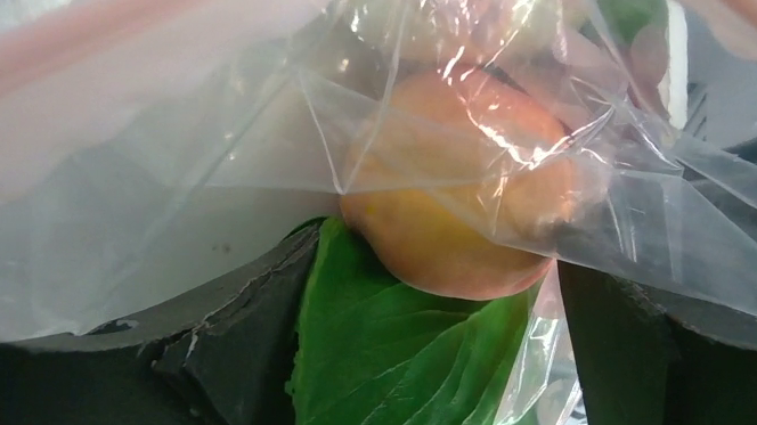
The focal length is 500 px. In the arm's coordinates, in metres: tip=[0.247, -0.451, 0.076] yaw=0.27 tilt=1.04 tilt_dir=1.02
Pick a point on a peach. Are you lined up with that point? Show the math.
Peach: pixel (470, 139)
Where the gripper would land if it went straight down: (439, 236)
Offset right in the picture: about -0.004 m
Offset up in the picture: about 0.031 m
Picture right, in the arm's axes = (cos(yaw), sin(yaw)) = (cos(0.27), sin(0.27)) = (0.964, 0.267)
Picture up, in the arm's axes = (-sin(yaw), cos(yaw)) = (-0.267, 0.964)
Move = offset right * picture right + offset up * picture up = -0.004 * (0.964, 0.267) + 0.031 * (-0.267, 0.964) = (-0.012, 0.029) m
New position = tip + move = (0.247, -0.451) + (-0.012, 0.029) = (0.235, -0.422) m
Distance to move = sqrt((-0.012)^2 + 0.029^2) = 0.031 m
Lined up (within 0.02 m)? 0.031 >= 0.02, so no
